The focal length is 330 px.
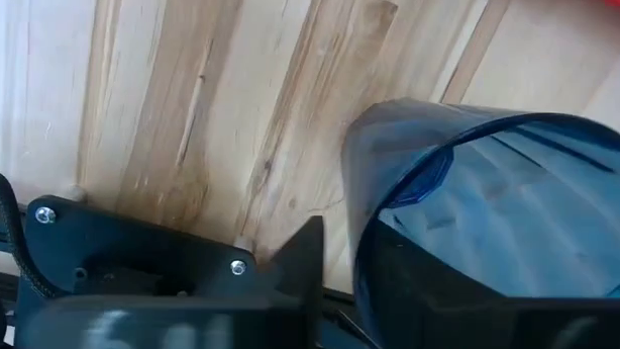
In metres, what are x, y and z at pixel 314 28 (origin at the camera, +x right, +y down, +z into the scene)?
(0.002, -0.079, 0.177)

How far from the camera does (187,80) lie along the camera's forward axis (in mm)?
183

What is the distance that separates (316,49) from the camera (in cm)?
18.0

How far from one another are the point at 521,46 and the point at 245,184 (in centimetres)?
18.2

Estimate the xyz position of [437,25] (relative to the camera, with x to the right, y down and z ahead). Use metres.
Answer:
(0.071, -0.082, 0.178)

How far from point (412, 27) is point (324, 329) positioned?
0.659 ft

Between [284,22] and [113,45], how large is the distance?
3.61 inches

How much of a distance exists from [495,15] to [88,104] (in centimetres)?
23.3

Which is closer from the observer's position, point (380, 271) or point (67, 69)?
point (380, 271)

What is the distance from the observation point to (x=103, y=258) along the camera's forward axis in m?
0.19

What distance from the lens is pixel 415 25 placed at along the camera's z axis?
0.18m

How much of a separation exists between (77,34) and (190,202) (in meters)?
0.11

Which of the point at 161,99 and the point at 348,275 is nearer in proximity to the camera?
the point at 161,99

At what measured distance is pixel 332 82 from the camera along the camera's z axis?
187 millimetres

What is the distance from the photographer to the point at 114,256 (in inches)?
7.49

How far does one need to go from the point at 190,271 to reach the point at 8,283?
111mm

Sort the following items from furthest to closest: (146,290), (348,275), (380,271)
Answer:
(348,275)
(146,290)
(380,271)

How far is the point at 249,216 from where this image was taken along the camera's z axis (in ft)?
0.70

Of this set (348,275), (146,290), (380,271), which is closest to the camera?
(380,271)

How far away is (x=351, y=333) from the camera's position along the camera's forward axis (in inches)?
9.09

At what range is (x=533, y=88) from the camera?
19.3cm

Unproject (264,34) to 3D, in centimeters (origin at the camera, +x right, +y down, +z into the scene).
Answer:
(-2.5, -7.5, 17.7)
